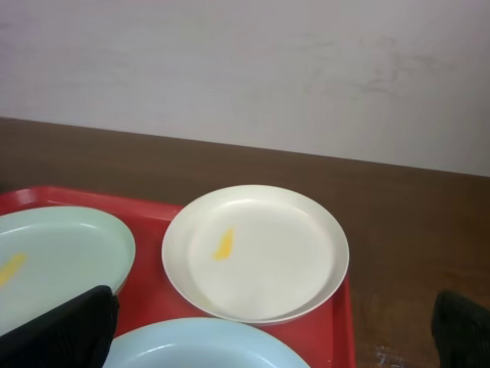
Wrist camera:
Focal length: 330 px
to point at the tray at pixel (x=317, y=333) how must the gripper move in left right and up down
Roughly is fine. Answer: right by 38 mm; down by 164 mm
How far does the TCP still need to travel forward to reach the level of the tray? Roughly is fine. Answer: around 132 mm
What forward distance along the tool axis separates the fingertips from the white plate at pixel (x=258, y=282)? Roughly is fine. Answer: around 181 mm
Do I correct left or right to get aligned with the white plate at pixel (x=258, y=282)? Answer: left
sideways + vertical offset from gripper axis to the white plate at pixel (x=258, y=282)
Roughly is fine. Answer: left by 15 mm; down by 151 mm
